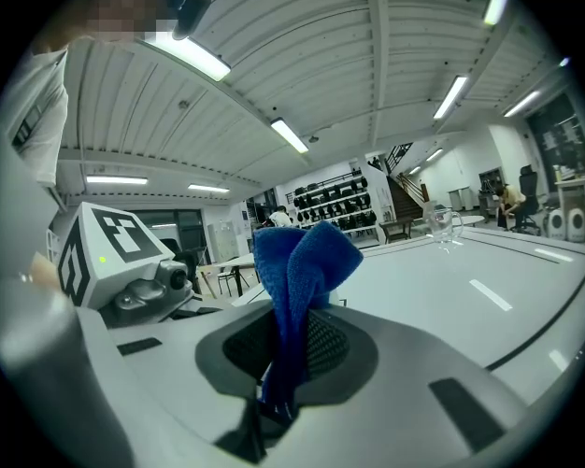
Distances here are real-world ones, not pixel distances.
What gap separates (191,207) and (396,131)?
6512mm

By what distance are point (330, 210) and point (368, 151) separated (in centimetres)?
195.3

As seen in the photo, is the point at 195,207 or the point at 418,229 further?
the point at 195,207

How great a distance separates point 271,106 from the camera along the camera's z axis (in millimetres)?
1677

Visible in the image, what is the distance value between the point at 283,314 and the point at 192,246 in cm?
554.0

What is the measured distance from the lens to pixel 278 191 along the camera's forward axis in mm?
5518

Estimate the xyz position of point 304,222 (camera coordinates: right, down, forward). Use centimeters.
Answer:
(32.0, -30.8, 382.6)

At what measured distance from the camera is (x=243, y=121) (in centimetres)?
183.6

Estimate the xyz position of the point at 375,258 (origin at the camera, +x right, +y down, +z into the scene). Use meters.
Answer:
(0.253, 0.075, 0.393)

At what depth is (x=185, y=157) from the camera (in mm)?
2207

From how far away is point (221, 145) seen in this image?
2.25 meters

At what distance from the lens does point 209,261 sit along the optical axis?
467.1cm

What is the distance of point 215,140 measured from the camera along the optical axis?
2.07 meters

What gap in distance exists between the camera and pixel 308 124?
2266 millimetres

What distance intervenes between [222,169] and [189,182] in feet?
3.56

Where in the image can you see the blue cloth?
(301, 262)

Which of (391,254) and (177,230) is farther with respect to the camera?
(177,230)

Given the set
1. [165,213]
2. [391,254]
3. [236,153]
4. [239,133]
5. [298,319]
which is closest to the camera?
[298,319]
